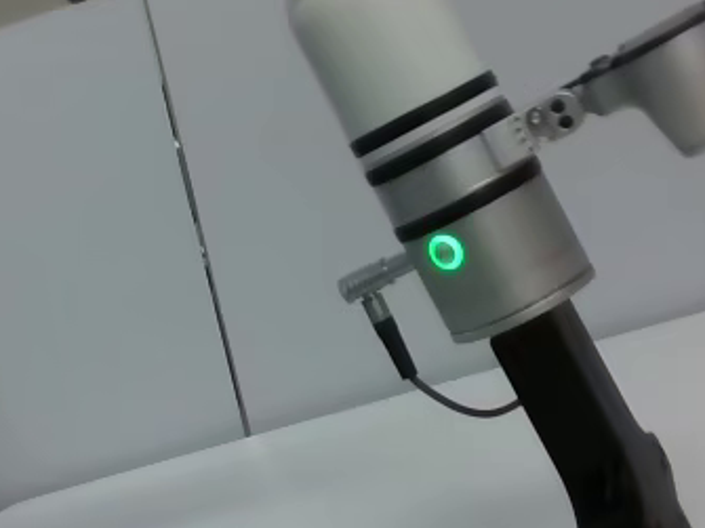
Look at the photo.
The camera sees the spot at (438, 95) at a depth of 43.9 cm.
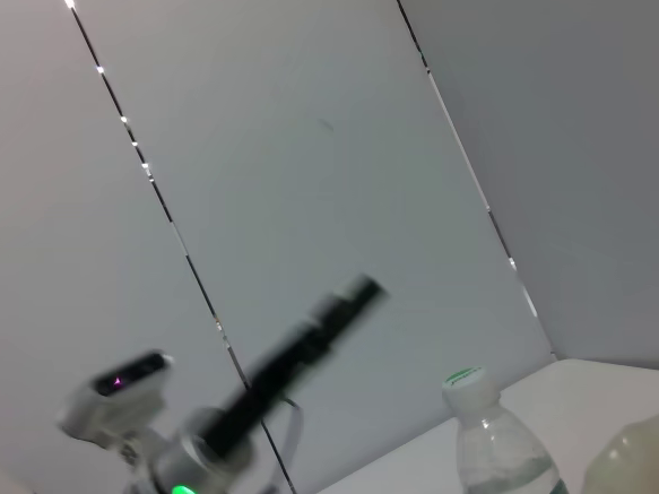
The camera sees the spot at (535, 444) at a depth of 41.4 cm.
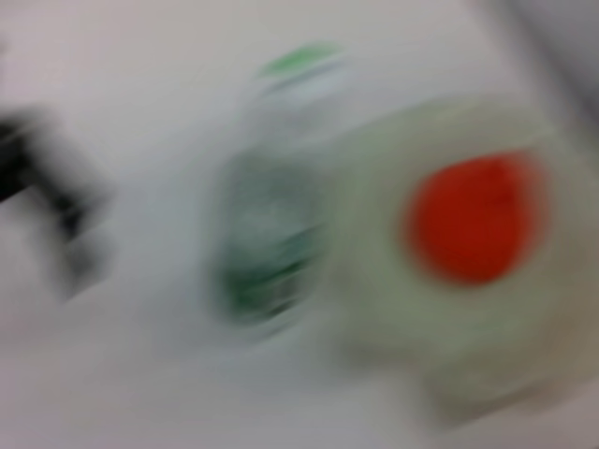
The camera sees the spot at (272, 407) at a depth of 33.2 cm.
